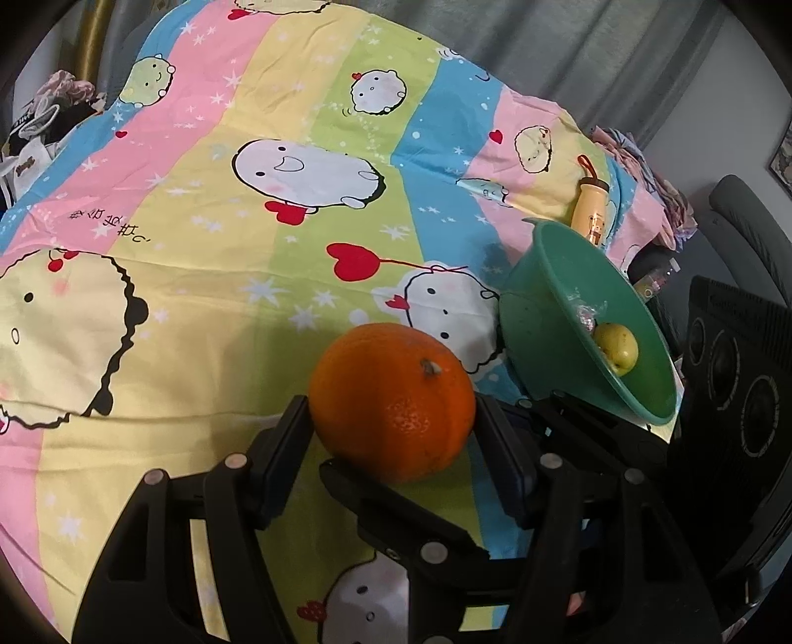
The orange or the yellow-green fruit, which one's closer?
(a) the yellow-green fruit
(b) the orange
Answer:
b
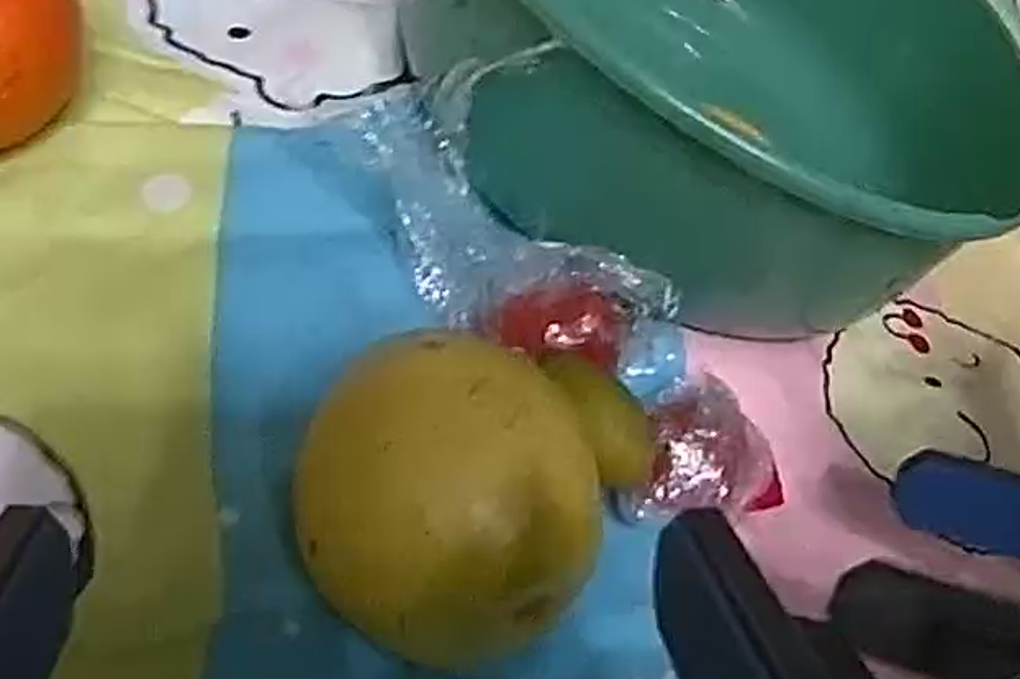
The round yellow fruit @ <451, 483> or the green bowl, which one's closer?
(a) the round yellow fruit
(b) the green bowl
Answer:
a
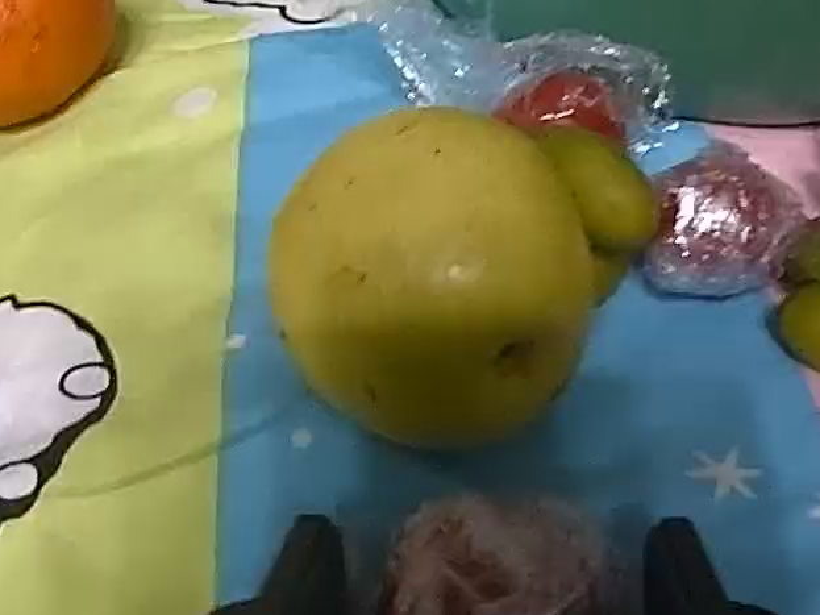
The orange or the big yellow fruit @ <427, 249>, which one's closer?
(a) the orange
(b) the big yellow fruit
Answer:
b
